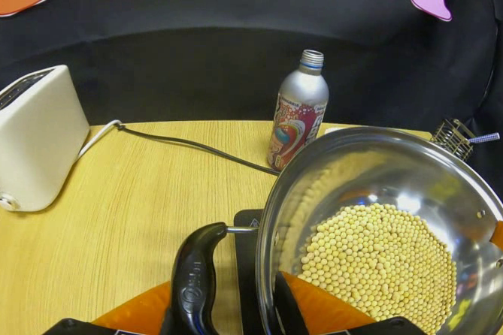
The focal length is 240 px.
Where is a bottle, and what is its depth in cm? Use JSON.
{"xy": [300, 104], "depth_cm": 24.5}
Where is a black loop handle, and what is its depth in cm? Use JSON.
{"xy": [193, 273], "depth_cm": 11.6}
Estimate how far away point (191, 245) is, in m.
0.13
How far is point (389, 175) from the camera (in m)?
0.22
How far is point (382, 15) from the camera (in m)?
0.35
